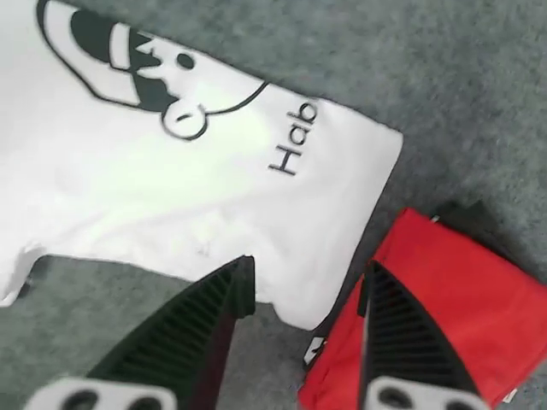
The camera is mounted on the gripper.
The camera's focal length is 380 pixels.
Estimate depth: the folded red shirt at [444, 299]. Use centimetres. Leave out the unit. 24.7
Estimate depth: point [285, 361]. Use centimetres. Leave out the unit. 29.2
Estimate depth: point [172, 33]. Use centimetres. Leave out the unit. 23.8
